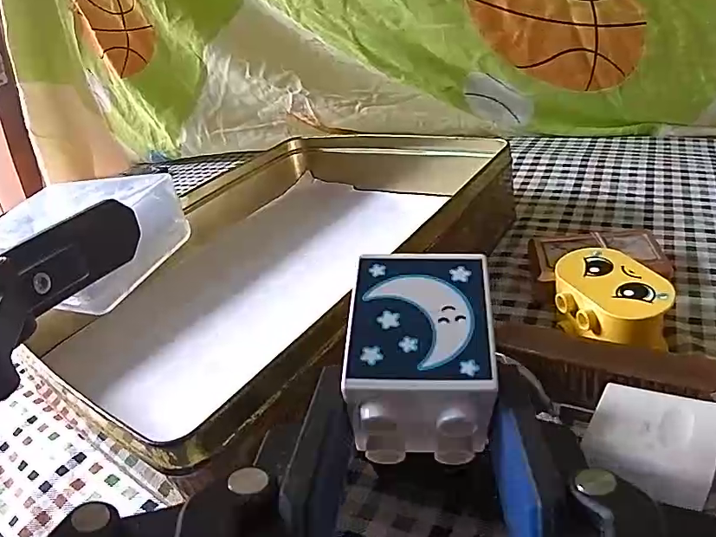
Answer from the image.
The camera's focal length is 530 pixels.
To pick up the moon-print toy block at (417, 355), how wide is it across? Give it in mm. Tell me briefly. About 31 millimetres, judging by the image.
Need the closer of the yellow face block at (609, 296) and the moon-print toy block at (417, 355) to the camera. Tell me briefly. That's the moon-print toy block.
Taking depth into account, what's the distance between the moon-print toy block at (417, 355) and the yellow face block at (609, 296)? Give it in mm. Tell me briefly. It comes to 130 millimetres.
